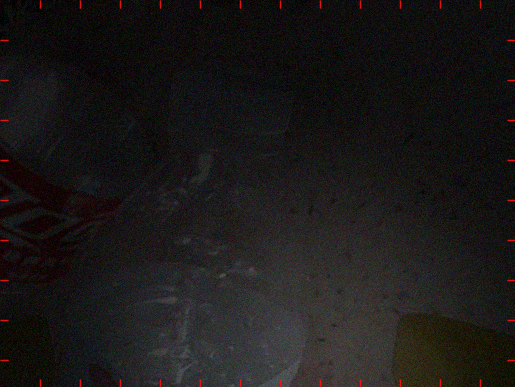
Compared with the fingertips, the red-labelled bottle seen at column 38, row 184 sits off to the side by 2.0 inches left.
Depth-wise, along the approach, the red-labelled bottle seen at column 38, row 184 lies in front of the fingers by 2.6 inches.
